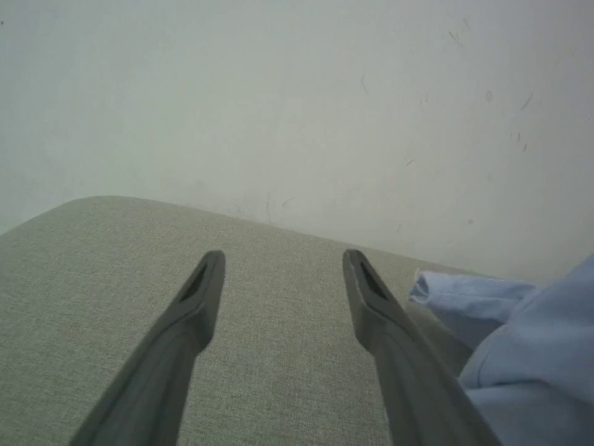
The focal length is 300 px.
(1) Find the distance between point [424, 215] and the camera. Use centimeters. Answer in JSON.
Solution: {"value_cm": 59}
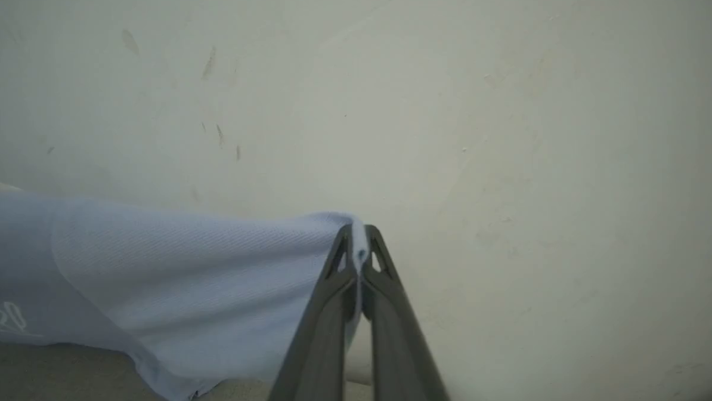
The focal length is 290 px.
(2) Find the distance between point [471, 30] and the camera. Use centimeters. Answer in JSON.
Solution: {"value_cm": 20}
